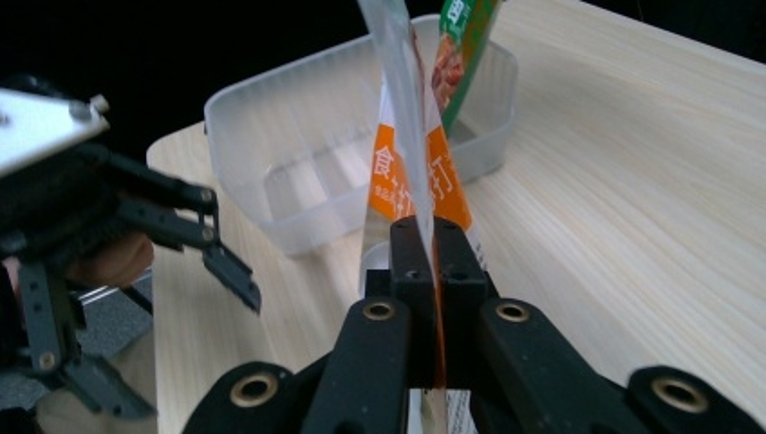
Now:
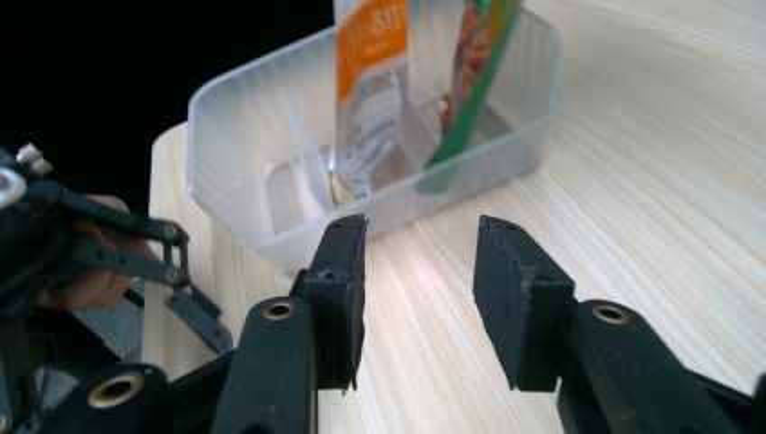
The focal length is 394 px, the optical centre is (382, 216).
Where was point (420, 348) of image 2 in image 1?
hidden
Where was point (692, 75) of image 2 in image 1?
[617, 98]
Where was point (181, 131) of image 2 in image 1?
[175, 138]
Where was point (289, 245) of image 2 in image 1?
[298, 226]
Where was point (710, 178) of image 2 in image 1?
[632, 175]
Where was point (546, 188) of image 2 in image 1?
[508, 184]
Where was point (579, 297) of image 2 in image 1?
[536, 265]
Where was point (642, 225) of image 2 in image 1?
[582, 210]
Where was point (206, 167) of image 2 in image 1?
[223, 161]
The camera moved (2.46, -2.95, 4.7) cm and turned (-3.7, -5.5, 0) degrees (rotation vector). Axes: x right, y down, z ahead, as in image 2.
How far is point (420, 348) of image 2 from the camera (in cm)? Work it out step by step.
In image 1: hidden, so can't triangulate
Estimated depth ≈ 23.0 cm
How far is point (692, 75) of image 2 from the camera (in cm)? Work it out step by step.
In image 1: (617, 98)
Lens distortion: small
With the camera's turn undone = (617, 98) rotated by (3.7, 5.5, 0) degrees = (678, 61)
Shift in x = 678 − 692 = -14 px
Pixels from centre = 678 − 382 = 296 px
Depth = (focal length × move right − pixels from centre × move ahead) ÷ shift = (394 × 2.46 − 296 × 4.7) ÷ (-14) = (969.24 − 1391.2) ÷ (-14) = -421.96 ÷ (-14) = 30.1 cm
